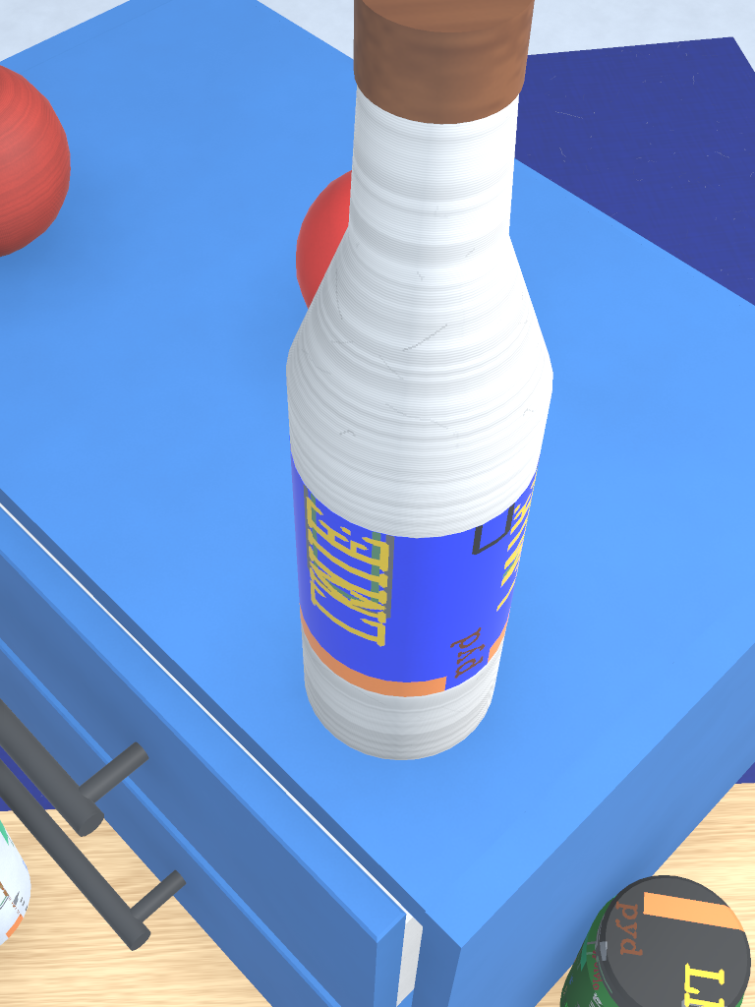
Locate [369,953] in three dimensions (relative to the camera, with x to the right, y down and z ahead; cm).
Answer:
(-0.2, 13.4, 36.8)

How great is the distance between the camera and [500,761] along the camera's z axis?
370 mm

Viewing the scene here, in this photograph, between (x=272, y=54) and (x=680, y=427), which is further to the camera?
(x=272, y=54)

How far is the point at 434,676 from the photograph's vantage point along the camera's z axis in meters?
0.330

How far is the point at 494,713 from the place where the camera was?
0.380m

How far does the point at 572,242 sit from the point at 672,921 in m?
0.281

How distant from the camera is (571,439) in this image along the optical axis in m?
0.446

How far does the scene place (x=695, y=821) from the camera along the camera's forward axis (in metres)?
0.619

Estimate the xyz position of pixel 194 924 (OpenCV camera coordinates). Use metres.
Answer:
(-0.090, 0.206, 0.605)

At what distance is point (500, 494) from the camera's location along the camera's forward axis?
0.903 feet

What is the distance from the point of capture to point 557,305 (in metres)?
0.488

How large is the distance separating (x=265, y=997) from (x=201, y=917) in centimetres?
4.7

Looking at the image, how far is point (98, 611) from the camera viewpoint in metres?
0.418

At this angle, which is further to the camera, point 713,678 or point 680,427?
point 680,427

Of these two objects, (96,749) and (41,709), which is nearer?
(96,749)

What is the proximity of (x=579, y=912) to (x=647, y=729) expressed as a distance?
144 millimetres

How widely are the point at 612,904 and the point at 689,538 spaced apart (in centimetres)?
17.6
